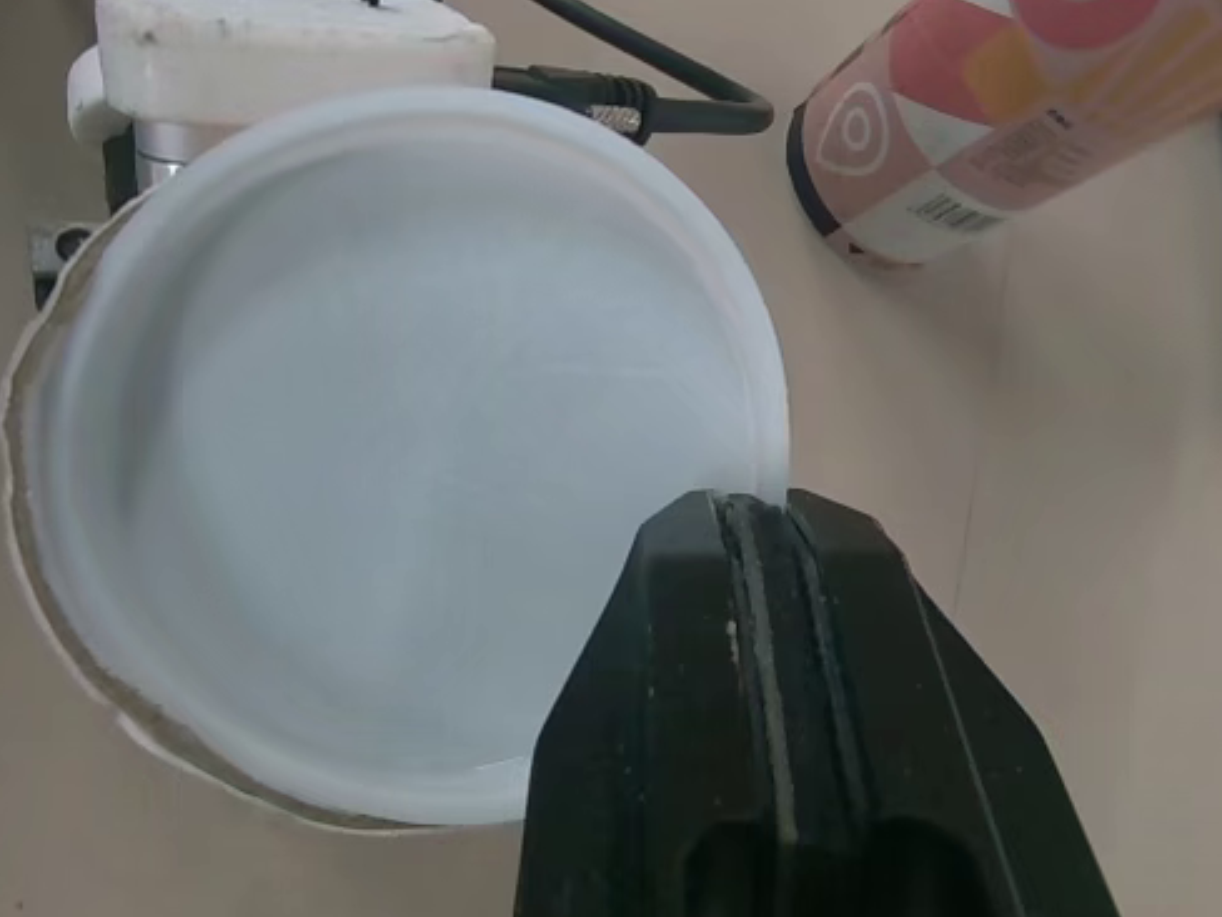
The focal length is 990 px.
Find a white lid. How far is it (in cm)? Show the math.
Pixel: (381, 384)
Edges: (163, 708), (631, 146)
Size in the image = √((631 − 163)² + (708 − 146)²) = 731 px
True size ≈ 7.1 cm
Distance from the camera = focal length × true size ÷ size in the image = 990 × 7.1 ÷ 731 = 9.6 cm
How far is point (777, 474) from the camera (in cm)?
10.0
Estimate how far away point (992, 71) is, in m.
0.23
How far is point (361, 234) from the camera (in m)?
0.10
